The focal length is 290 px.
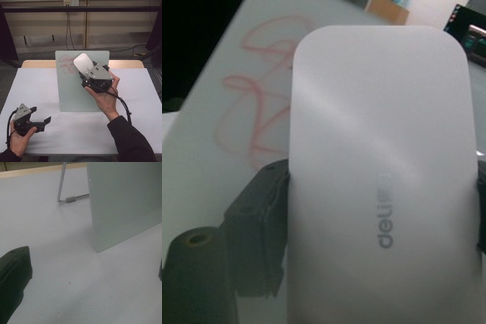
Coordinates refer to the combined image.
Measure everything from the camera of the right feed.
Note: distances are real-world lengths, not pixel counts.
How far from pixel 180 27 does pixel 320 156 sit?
64.89 inches

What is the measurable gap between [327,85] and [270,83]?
0.073 metres

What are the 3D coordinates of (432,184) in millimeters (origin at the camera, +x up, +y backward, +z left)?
(-7, -85, -33)

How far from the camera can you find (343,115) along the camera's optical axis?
0.303 feet

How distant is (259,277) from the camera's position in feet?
0.243

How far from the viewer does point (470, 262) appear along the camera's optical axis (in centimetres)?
8.2

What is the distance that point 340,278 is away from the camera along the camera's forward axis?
85mm

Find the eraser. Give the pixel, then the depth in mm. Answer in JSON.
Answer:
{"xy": [379, 167], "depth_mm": 88}

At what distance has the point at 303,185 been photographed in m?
0.090

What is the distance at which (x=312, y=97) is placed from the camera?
3.74 inches

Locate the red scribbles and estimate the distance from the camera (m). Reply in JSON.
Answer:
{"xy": [254, 87], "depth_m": 0.163}

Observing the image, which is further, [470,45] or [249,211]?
[470,45]

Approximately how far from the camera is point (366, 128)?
0.091 metres

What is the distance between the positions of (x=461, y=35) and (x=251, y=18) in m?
1.646

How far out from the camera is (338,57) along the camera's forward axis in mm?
97

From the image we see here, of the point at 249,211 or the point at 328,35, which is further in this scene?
the point at 328,35

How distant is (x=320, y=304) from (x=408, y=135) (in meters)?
0.056

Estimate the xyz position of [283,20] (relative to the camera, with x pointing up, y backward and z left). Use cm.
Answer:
(7.6, -16.1, 2.2)

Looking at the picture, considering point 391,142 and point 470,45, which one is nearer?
point 391,142
